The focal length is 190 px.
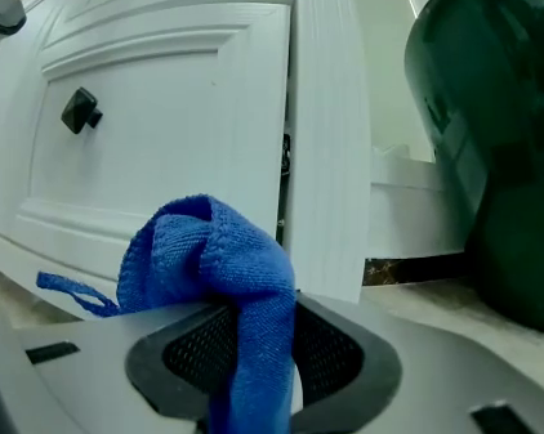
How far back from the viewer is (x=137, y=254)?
95 mm

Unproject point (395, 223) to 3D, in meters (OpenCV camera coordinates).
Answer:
(0.428, 0.029, 0.618)

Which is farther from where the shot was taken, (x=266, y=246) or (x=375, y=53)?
(x=375, y=53)

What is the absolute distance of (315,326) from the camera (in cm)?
7.9

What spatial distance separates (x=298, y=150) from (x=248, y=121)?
0.036 m

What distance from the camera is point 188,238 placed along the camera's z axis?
0.079m

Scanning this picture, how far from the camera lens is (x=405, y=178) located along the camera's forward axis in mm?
603

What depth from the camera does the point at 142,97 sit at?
0.363 feet

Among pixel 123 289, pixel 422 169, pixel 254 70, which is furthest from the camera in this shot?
pixel 422 169

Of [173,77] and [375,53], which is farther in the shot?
[375,53]

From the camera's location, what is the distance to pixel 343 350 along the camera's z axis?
62mm

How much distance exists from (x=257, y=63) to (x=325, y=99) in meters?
0.052

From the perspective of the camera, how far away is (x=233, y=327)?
9.1 cm

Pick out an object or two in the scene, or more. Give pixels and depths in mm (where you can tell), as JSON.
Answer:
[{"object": "blue cloth", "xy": [223, 286], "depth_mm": 78}, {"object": "dark green bin", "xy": [539, 132]}]

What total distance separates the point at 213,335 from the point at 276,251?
0.046 metres

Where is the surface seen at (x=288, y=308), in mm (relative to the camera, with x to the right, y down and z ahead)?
(8, 43, 89)

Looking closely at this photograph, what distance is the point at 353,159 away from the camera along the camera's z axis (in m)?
0.114
